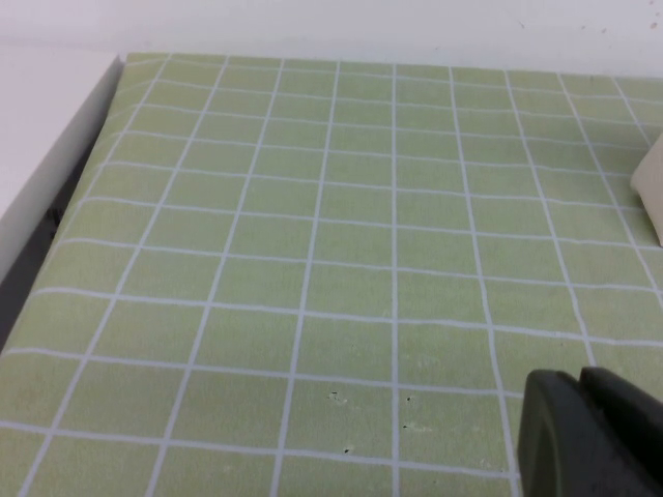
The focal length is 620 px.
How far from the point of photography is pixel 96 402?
0.28 m

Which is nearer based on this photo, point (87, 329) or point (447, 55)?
point (87, 329)

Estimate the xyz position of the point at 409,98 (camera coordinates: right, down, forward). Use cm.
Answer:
(6.7, -12.9, 51.2)

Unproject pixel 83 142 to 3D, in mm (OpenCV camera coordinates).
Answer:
(-184, -87, 475)

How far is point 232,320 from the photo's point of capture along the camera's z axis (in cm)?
31.9

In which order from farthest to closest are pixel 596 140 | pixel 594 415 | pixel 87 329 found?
pixel 596 140
pixel 87 329
pixel 594 415

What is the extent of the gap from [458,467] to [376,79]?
365 millimetres

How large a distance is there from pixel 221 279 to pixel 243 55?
299 millimetres

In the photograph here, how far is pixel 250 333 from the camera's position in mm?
312

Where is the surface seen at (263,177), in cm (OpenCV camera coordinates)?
(-4.3, -5.3, 41.7)

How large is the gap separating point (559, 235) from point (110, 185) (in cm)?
28.3

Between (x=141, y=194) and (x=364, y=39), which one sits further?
(x=364, y=39)

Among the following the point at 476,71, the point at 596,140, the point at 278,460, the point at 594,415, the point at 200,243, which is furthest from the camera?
the point at 476,71

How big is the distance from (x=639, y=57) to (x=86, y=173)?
48.5 cm

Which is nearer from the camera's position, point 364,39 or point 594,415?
point 594,415

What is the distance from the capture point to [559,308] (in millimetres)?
336

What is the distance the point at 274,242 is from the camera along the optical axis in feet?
1.20

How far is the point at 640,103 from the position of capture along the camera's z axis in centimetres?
52.2

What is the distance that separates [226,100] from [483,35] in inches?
9.48

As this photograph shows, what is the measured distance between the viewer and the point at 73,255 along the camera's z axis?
35.3cm

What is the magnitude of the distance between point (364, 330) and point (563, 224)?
158mm

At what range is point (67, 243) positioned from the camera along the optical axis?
1.186 feet

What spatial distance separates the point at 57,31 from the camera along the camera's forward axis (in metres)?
0.57
